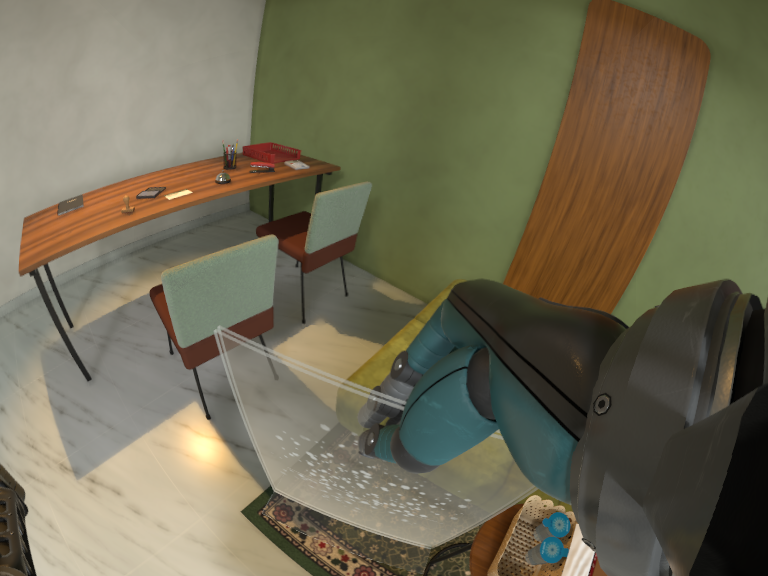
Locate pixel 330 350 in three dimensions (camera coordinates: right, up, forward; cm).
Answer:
(-28.7, -33.5, 168.1)

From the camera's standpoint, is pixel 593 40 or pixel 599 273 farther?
pixel 599 273

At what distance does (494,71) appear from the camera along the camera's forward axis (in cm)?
132.0

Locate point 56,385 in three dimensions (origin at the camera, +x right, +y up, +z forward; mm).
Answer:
(-1717, -511, 993)

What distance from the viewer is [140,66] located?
139.0cm

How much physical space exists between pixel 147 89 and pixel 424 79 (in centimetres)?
193.5

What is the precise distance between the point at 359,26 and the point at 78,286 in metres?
2.66

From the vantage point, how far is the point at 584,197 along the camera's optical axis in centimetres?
132.7

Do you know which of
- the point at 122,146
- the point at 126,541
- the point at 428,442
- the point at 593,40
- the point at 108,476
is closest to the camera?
the point at 428,442

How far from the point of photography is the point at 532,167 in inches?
56.67

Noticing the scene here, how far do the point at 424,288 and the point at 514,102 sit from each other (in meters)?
1.29

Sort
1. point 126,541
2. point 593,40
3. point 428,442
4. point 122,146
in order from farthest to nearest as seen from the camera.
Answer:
point 122,146 > point 593,40 > point 126,541 > point 428,442

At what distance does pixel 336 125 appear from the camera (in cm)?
200.3

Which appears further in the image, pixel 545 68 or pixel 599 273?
pixel 599 273

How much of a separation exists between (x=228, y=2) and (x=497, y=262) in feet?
9.24

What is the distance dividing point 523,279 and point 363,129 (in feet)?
4.46

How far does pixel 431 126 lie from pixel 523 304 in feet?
6.00

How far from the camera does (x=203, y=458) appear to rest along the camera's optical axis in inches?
40.63

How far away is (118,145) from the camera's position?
1573mm

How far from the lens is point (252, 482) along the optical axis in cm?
101.2

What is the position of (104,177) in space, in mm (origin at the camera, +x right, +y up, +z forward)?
(-2008, 794, 1588)

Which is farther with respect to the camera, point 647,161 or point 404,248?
point 404,248

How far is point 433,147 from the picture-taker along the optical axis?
5.587ft
